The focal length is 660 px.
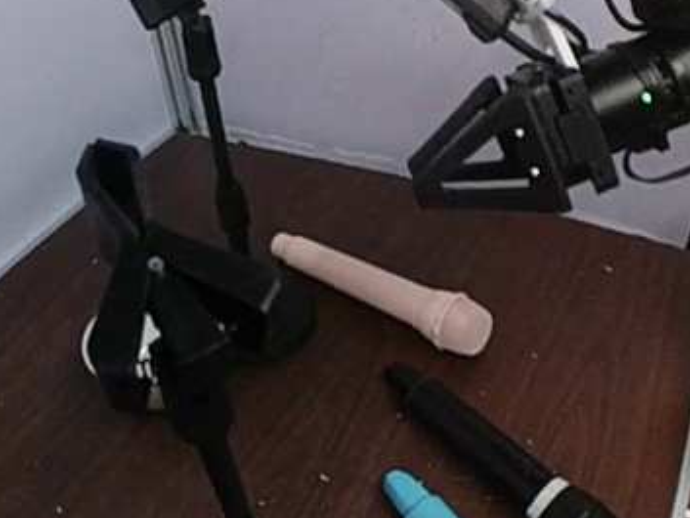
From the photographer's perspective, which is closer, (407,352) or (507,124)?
(507,124)

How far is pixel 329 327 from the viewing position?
582mm

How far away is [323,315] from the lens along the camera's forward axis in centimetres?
59.6

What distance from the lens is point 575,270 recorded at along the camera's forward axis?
0.622m

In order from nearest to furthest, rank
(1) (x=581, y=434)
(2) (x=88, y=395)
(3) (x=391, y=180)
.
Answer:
(1) (x=581, y=434) → (2) (x=88, y=395) → (3) (x=391, y=180)

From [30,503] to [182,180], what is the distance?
1.503 feet

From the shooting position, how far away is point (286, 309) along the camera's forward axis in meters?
0.581

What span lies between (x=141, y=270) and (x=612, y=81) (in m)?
0.263

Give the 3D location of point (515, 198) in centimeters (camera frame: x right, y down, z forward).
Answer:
(8.8, -3.2, 33.2)

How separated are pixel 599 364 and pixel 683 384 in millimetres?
77

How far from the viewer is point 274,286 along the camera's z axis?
0.526ft

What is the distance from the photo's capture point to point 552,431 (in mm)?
480

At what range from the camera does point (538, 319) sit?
1.882 feet

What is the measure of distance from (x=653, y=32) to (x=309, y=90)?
56.8cm

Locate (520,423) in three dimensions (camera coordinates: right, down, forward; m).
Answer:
(0.138, 0.125, 0.489)

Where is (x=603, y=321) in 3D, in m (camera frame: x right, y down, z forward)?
(0.235, 0.053, 0.566)

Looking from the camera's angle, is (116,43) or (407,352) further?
(116,43)

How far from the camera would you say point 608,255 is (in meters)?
0.636

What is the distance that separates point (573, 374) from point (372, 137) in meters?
0.430

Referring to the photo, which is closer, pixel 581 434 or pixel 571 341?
pixel 581 434

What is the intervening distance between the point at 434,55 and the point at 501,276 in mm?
272

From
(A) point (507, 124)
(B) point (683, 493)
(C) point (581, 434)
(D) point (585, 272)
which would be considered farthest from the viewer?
(D) point (585, 272)

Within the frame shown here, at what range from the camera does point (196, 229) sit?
711 mm
